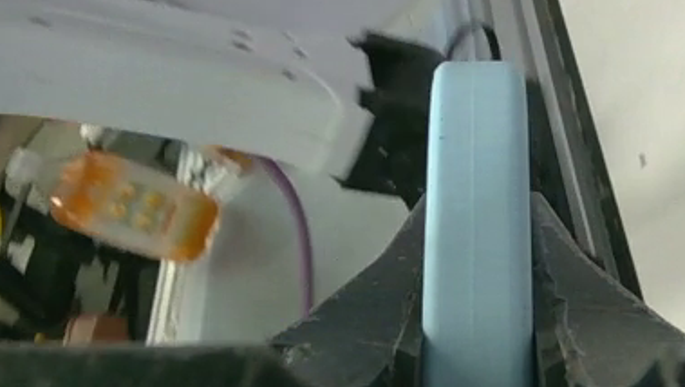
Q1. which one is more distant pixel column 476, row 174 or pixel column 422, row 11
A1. pixel column 422, row 11

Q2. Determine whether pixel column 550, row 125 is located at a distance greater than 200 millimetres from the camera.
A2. yes

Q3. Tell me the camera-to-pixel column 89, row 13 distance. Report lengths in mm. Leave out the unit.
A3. 375

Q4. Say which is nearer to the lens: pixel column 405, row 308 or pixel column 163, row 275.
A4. pixel column 405, row 308

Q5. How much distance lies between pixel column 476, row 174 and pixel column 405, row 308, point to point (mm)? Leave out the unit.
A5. 19

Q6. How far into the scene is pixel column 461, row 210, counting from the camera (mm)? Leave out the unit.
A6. 93

